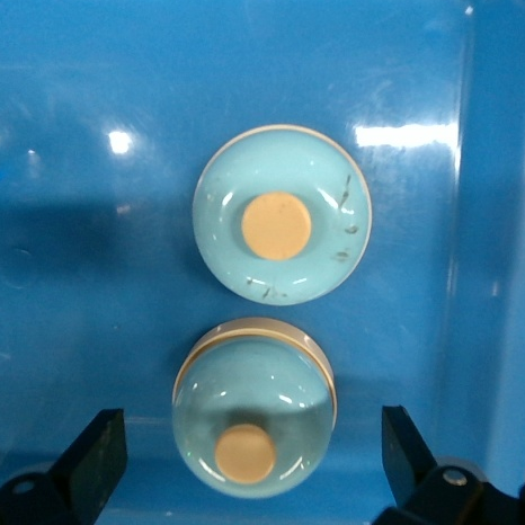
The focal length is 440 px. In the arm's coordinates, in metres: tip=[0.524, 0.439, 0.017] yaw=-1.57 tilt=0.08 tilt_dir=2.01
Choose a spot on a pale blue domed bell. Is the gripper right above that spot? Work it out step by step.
Pale blue domed bell: at (254, 408)
Spot straight below the gripper: (253, 415)
Error right in the picture ≈ 0.003 m
Error up in the picture ≈ 0.013 m
Picture right, in the arm's axes = (cos(yaw), sin(yaw)) = (cos(-1.57), sin(-1.57)) = (0.001, -1.000)
Picture up, in the arm's axes = (-sin(yaw), cos(yaw)) = (1.000, 0.001)
Move = error right × picture right + error up × picture up = 0.003 × (0.001, -1.000) + 0.013 × (1.000, 0.001) = (0.013, -0.003) m
Goal = tip + move = (0.524, 0.439) + (0.013, -0.003) = (0.537, 0.436) m
Length of the move = √(0.013² + (-0.003)²) = 0.013 m
Lined up (within 0.02 m)? 0.013 < 0.02, so yes
